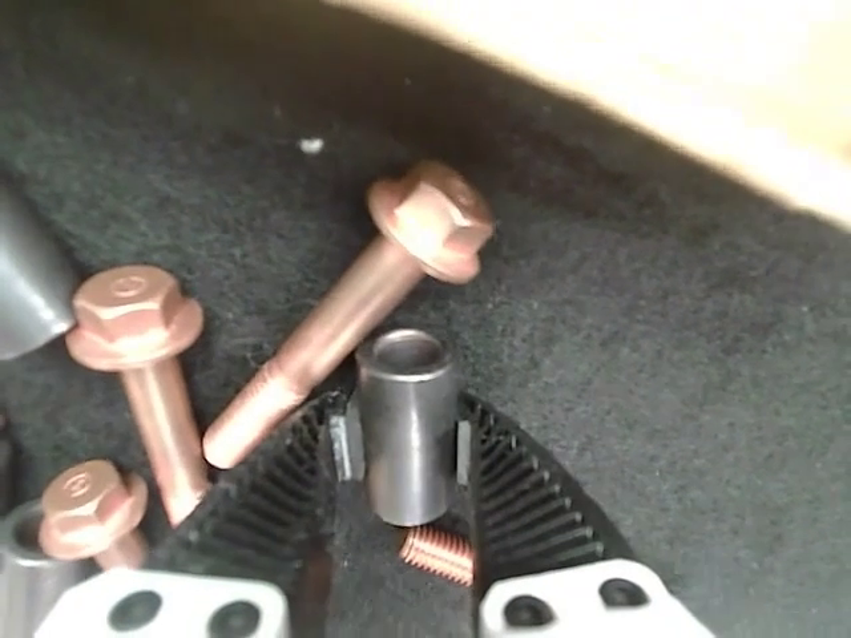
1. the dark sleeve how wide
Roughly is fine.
18 millimetres
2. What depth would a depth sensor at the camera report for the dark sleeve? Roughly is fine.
114 millimetres
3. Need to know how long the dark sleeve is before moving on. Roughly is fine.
40 millimetres
